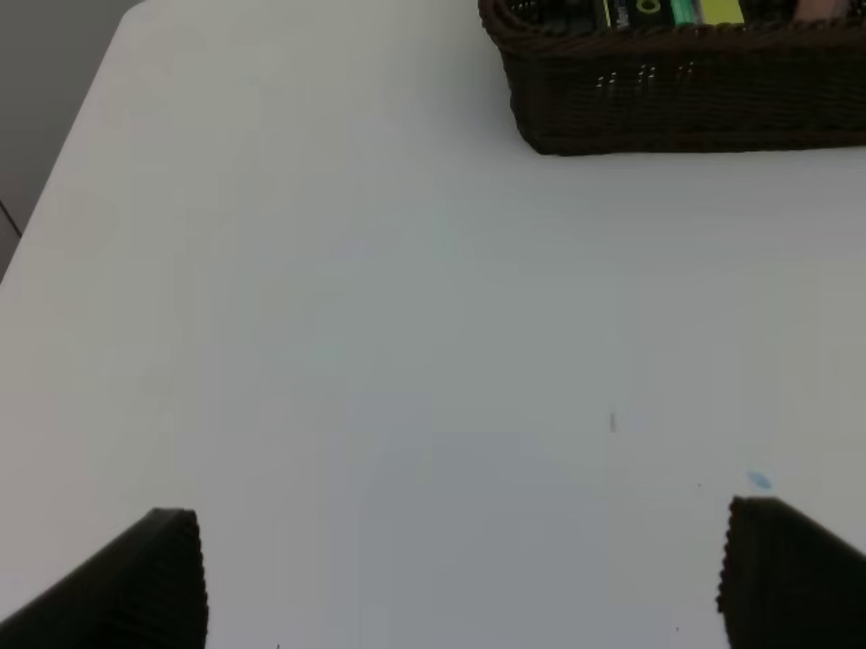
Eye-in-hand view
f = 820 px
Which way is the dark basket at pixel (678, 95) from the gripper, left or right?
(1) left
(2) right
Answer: (2)
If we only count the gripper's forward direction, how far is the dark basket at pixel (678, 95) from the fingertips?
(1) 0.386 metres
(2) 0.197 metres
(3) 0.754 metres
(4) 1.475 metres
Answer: (1)
